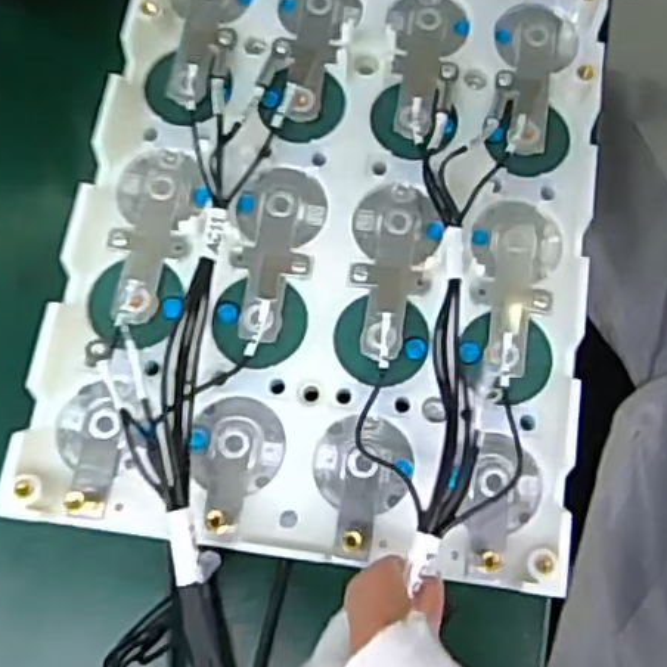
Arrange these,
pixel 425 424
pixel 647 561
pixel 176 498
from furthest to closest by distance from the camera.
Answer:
pixel 647 561 > pixel 425 424 > pixel 176 498

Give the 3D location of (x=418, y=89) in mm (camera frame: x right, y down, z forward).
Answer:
(32, -91, 313)

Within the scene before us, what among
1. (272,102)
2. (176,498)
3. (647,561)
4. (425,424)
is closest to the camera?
(176,498)

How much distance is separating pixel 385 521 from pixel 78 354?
116 millimetres

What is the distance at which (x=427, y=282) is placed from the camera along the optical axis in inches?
11.68

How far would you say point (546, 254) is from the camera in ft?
0.99

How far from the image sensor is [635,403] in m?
0.50

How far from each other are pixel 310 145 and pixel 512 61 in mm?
84

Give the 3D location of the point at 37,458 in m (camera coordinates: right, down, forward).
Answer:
(-0.094, 0.039, 0.285)

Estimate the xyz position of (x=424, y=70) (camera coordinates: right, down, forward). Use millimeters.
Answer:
(34, -99, 315)

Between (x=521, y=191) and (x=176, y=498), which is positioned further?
(x=521, y=191)

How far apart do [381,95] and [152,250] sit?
10.2cm

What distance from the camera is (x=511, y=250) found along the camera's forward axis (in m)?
0.30

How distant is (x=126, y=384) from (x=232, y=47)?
5.13 inches

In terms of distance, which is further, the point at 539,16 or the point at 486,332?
the point at 539,16

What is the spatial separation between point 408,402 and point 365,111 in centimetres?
10.9

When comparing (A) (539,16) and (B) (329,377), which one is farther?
(A) (539,16)

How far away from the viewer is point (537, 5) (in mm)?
325

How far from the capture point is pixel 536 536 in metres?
0.28

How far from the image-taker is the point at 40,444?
0.29 meters

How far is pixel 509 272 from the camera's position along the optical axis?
0.975 ft

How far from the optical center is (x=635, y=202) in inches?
20.50
